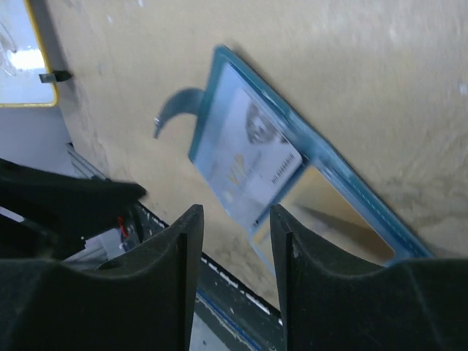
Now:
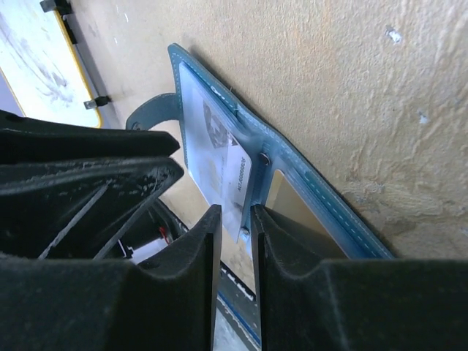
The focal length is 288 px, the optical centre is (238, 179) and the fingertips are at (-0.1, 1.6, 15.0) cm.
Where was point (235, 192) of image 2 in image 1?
[266, 184]
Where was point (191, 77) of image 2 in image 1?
[239, 79]
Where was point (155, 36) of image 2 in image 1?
[182, 29]
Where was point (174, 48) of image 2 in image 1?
[223, 50]
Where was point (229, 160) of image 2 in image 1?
[270, 156]
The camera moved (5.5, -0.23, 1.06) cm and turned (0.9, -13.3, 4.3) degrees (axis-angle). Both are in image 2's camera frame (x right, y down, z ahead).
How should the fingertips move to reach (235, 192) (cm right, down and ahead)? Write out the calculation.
In image 1: (266, 184)
Lens distortion: small
Without the rotation = (266, 184) rotated by (-0.9, 13.3, -4.3) degrees = (337, 184)
Shift in x = 337 - 235 = 102 px
Pixels from centre = 337 - 238 = 99 px
Depth = (focal length * move right - pixels from centre * move ahead) / shift = (288 * 5.5 - 99 * 1.06) / 102 = (1584 - 104.94) / 102 = 1479.06 / 102 = 14.5 cm
Right of the camera = (x - centre x) * depth / focal length = (235 - 238) * 14.5 / 288 = -0.2 cm
Down from the camera = (y - centre y) * depth / focal length = (192 - 179) * 14.5 / 288 = 0.7 cm
From the fingertips = (right, down, depth) - fingertips = (-0.2, 0.7, 14.5) - (-0.1, 1.6, 15.0) = (-0.1, -0.9, -0.5) cm
If I closed now, would that point be between the fingertips? yes
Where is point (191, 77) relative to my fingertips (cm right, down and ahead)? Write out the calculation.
In image 1: (239, 79)
Lens distortion: small
Without the rotation = (239, 79) rotated by (-0.9, 13.3, -4.3) degrees = (299, 79)
Shift in x = 299 - 191 = 108 px
Pixels from centre = 299 - 238 = 61 px
Depth = (focal length * move right - pixels from centre * move ahead) / shift = (288 * 5.5 - 61 * 1.06) / 108 = (1584 - 64.66) / 108 = 1519.34 / 108 = 14.1 cm
Right of the camera = (x - centre x) * depth / focal length = (191 - 238) * 14.1 / 288 = -2.3 cm
Down from the camera = (y - centre y) * depth / focal length = (77 - 179) * 14.1 / 288 = -5.0 cm
From the fingertips = (right, down, depth) - fingertips = (-2.3, -5.0, 14.1) - (-0.1, 1.6, 15.0) = (-2.2, -6.6, -0.9) cm
If I closed now, would that point be between the fingertips? no
